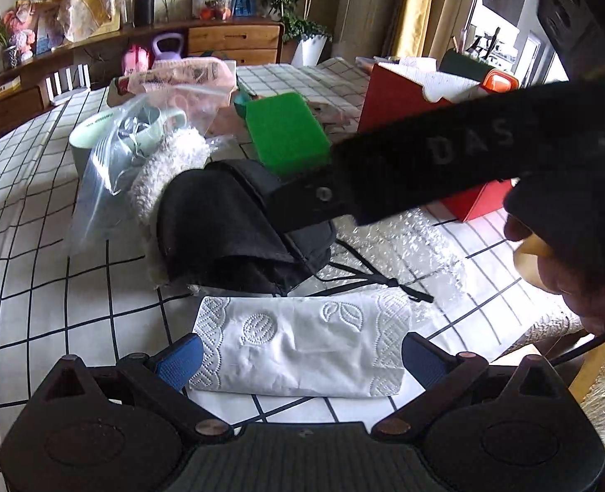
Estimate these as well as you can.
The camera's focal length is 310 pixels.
Can you tell how far the folded white embossed tissue at (302, 346) is from the camera (inches)? 6.6
Estimate the extra distance from the camera to the spot at pixel (244, 3) compared with the spot at pixel (319, 361). (in inches) 50.2
I'd like the distance from the camera to the spot at pixel (175, 45). (in inches) 50.9
